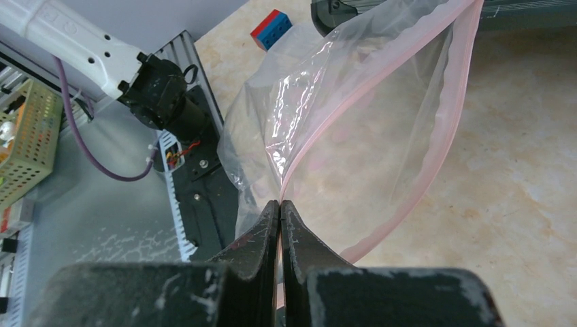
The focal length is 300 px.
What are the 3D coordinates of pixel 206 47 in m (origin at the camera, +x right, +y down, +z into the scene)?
(-0.174, -0.250, 0.619)

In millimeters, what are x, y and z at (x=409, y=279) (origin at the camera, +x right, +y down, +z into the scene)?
(14, 13, 33)

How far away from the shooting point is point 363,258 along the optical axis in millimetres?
322

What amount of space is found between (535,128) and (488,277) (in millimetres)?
162

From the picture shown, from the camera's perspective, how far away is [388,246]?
0.316m

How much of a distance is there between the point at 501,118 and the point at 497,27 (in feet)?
0.486

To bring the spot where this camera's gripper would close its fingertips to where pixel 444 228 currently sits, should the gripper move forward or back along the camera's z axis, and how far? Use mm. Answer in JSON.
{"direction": "forward", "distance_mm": 151}

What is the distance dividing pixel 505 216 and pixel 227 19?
607 millimetres

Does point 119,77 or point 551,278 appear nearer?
point 551,278

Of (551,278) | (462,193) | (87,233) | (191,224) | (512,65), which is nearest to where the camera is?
(551,278)

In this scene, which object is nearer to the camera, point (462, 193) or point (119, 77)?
point (462, 193)

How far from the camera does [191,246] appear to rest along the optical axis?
0.415 metres

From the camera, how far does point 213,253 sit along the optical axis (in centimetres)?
39.4

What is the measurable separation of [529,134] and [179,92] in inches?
16.86

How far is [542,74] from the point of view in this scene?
0.320 m

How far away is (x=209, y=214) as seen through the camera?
0.424m

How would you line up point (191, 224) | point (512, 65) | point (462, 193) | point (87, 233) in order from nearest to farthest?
1. point (462, 193)
2. point (512, 65)
3. point (191, 224)
4. point (87, 233)

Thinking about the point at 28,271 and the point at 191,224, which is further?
the point at 28,271

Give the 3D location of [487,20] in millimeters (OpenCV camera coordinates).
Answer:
(139, -101, 203)

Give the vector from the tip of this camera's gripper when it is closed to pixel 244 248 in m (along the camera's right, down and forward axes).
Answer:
(-0.009, 0.004, -0.063)

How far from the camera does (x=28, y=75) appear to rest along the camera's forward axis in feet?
2.029

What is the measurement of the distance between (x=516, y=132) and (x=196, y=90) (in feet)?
1.631

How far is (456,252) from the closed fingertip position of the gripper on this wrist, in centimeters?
22.7

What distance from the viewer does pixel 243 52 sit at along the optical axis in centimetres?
55.8

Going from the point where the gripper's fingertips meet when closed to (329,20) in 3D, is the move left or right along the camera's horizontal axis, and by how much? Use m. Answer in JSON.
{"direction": "right", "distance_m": 0.039}

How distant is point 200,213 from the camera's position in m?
0.431

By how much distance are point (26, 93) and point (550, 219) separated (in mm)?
1071
